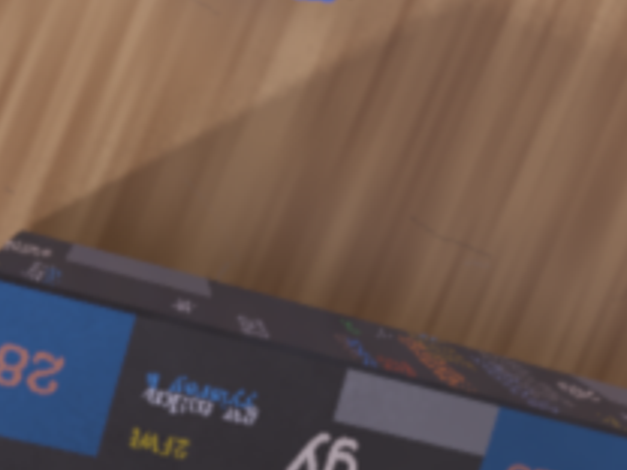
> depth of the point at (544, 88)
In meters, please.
About 0.171m.
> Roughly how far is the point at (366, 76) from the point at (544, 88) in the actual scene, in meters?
About 0.026m.
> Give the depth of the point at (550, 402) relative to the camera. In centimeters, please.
About 14.2cm.
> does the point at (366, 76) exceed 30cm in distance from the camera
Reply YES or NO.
NO.
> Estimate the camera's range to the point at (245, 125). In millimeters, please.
About 166mm.
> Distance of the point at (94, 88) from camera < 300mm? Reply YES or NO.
YES.
